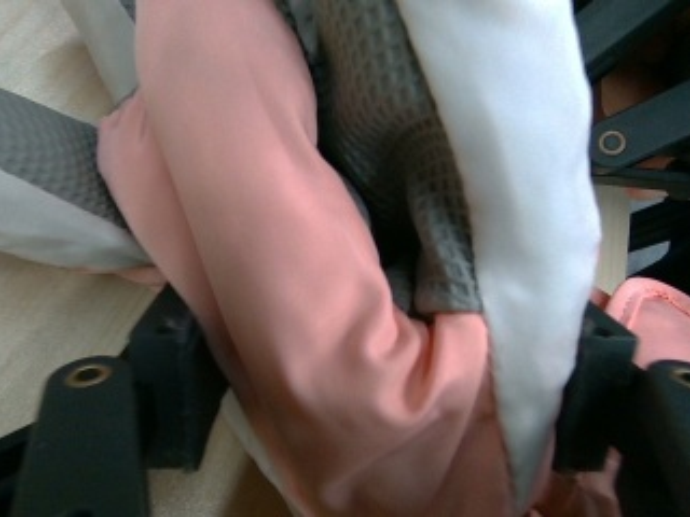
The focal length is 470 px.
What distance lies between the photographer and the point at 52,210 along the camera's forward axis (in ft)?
0.214

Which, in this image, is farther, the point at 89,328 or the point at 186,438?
the point at 89,328

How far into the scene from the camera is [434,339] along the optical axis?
0.219 ft

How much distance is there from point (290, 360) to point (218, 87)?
37mm

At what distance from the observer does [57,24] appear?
10.9cm

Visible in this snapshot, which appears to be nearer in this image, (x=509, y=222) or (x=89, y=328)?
(x=509, y=222)

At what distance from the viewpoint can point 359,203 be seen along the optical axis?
70 millimetres

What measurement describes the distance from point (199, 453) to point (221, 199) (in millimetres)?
40

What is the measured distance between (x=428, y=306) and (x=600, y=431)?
34 mm

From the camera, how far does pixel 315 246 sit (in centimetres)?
6.1

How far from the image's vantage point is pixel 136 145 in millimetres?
69

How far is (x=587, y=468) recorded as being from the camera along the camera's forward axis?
0.245 ft

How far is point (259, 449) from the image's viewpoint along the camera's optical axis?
0.082m

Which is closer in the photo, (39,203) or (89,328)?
(39,203)

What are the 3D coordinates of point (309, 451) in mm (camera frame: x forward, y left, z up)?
(69, 5, -29)

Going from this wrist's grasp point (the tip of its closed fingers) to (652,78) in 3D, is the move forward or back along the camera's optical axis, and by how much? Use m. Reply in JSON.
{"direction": "forward", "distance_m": 0.023}

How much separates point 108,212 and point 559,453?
0.263 ft

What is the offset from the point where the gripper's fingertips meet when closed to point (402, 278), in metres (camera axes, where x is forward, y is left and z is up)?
(-0.042, -0.006, 0.004)

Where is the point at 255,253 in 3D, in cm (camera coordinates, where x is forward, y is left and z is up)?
(6.1, 1.2, 0.1)

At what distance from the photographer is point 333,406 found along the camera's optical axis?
0.214 ft

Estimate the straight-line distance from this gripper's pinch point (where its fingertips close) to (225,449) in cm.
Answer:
4.7

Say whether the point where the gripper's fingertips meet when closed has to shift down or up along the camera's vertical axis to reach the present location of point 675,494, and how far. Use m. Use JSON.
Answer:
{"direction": "down", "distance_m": 0.018}

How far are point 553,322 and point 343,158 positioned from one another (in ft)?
0.123

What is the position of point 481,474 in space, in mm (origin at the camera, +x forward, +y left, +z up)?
(71, -20, -32)

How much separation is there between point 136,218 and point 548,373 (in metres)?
0.065
